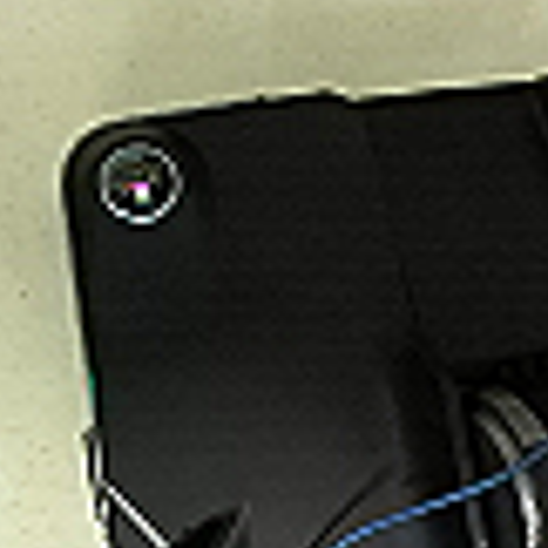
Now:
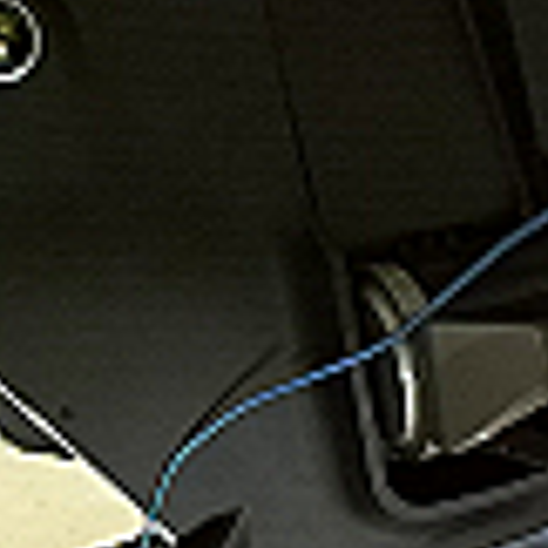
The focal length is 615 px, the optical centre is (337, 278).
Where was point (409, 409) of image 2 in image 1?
[530, 542]
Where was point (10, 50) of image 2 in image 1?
[152, 196]
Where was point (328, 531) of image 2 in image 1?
out of view
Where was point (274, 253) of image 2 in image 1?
[383, 377]
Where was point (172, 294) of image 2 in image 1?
[287, 417]
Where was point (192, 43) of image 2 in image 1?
[309, 184]
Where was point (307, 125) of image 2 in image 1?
[409, 253]
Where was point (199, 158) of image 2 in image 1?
[314, 287]
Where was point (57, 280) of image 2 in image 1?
[182, 402]
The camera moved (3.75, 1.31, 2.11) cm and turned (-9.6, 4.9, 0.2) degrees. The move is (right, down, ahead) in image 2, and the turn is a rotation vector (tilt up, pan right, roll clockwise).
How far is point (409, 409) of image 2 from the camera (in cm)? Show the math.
In image 1: (530, 542)
Lens distortion: small
With the camera's turn undone = (530, 542) rotated by (9.6, -4.9, -0.2) degrees = (466, 422)
Shift in x = 466 - 409 = 57 px
Pixels from centre = 466 - 337 = 129 px
Depth = (focal length * move right - pixels from centre * move ahead) / shift = (615 * 3.75 - 129 * 2.11) / 57 = (2306.25 - 272.19) / 57 = 2034.06 / 57 = 35.7 cm
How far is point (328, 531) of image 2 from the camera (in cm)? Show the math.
In image 1: out of view, so can't triangulate
Depth by eye ≈ 40.1 cm
